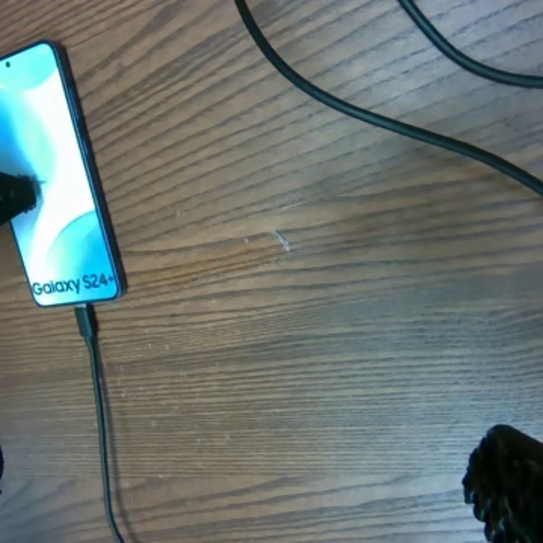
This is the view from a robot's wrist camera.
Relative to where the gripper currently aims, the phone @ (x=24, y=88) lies 134 millimetres to the left and 49 millimetres up.
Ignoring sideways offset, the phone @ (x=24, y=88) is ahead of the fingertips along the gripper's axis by 238 millimetres.
